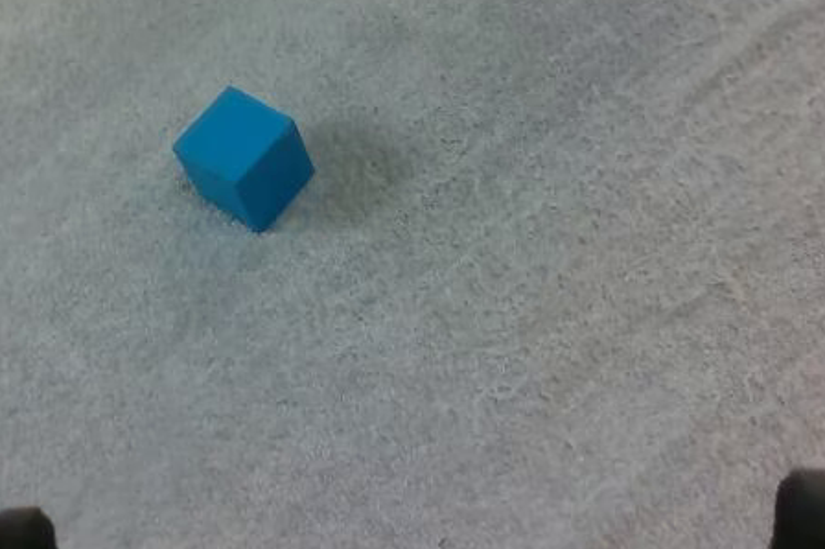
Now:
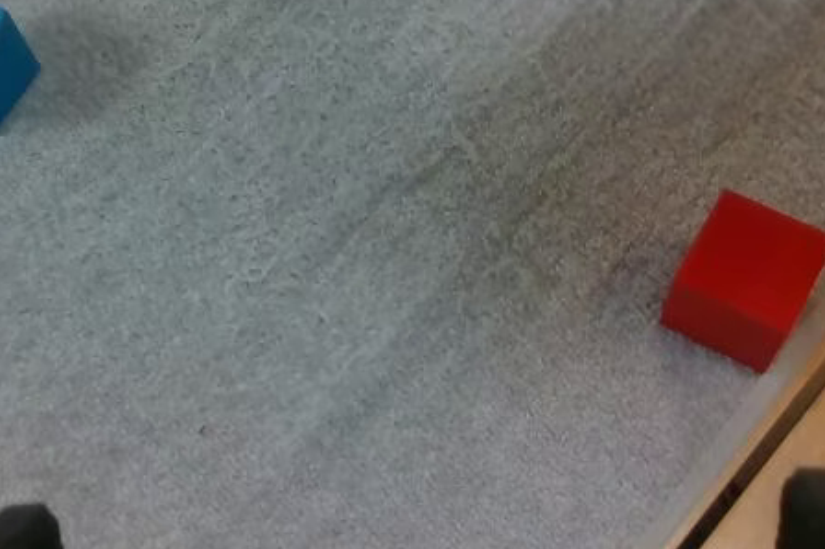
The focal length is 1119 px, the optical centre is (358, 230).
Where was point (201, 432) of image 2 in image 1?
[441, 544]
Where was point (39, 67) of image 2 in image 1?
[314, 171]
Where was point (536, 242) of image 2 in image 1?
[803, 391]
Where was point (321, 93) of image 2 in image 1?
[582, 216]
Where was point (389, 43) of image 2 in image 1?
[655, 172]
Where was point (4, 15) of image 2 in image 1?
[291, 124]
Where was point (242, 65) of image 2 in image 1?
[504, 183]
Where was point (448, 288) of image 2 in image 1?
[703, 429]
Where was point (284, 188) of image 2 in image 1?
[539, 309]
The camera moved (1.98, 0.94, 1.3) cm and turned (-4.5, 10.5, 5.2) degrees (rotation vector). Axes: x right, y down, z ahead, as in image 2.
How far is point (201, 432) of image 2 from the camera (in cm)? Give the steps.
In image 1: (441, 544)
Lens distortion: small
With the camera's turn undone = (441, 544) rotated by (4.5, -10.5, -5.2) degrees = (260, 452)
Disparity in x = 260 - 201 = 59 px
Pixels from centre = 260 - 358 = -98 px
Depth = (focal length * move right - pixels from centre * move ahead) / disparity = (1119 * 1.98 - (-98) * 1.3) / 59 = (2215.62 - (-127.4)) / 59 = 2343.02 / 59 = 39.7 cm
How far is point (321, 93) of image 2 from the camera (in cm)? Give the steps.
In image 1: (582, 216)
Lens distortion: small
With the camera's turn undone = (582, 216) rotated by (4.5, -10.5, -5.2) degrees = (369, 118)
Disparity in x = 369 - 321 = 48 px
Pixels from centre = 369 - 358 = 11 px
Depth = (focal length * move right - pixels from centre * move ahead) / disparity = (1119 * 1.98 - 11 * 1.3) / 48 = (2215.62 - 14.3) / 48 = 2201.32 / 48 = 45.9 cm
